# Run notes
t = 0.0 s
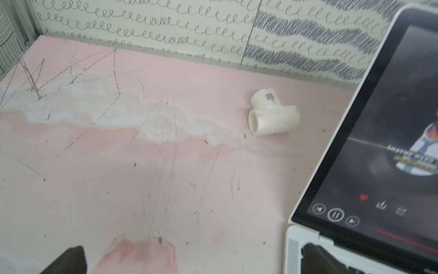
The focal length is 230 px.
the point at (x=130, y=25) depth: 38.3 centimeters.
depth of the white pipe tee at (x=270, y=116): 31.3 centimeters.
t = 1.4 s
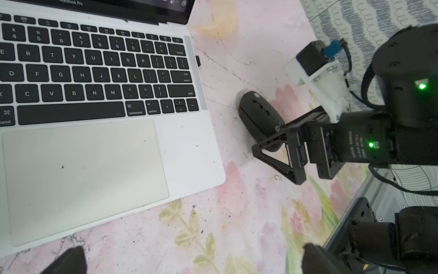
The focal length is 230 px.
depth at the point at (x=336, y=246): 42.1 centimeters.
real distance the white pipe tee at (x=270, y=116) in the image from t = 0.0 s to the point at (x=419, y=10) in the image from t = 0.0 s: 16.5 centimeters.
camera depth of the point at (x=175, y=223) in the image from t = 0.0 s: 24.2 centimeters.
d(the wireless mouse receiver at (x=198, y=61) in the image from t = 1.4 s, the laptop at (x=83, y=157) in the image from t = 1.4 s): 19.5 centimeters.
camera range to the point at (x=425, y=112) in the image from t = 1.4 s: 20.5 centimeters.
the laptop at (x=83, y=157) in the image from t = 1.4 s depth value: 20.4 centimeters.
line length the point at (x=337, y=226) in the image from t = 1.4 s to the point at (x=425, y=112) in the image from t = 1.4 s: 30.9 centimeters.
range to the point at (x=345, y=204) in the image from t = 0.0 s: 24.5 centimeters.
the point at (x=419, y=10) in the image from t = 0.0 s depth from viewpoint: 18.1 centimeters.
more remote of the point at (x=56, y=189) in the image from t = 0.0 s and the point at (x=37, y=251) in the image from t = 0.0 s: The point at (x=56, y=189) in the image from t = 0.0 s.
